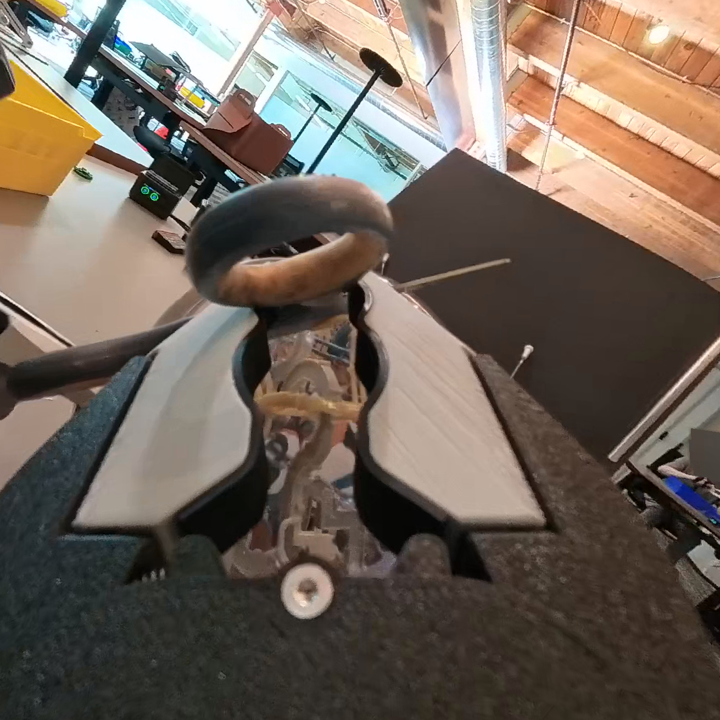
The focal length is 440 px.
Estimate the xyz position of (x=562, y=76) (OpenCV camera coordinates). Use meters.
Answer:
(1.696, -2.477, 3.697)

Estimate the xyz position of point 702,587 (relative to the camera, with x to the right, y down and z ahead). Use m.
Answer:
(3.219, 2.086, 4.885)

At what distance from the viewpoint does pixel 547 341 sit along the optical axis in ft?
1.915

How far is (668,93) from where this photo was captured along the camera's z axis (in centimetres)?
379.5

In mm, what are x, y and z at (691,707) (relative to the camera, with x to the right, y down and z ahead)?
(34, 35, 55)

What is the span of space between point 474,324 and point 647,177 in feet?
18.247

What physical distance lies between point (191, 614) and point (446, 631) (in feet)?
0.094

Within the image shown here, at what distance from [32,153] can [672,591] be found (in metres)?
0.596

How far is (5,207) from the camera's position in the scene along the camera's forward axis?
41.0 centimetres

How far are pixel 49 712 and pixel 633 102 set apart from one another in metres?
5.092

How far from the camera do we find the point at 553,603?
0.061 meters

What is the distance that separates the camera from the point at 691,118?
12.379ft

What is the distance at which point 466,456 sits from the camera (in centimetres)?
7.8

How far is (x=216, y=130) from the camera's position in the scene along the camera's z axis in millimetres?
2239

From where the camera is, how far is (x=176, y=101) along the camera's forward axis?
2.389 m

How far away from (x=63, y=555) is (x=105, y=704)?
22 mm

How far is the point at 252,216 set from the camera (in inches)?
2.94
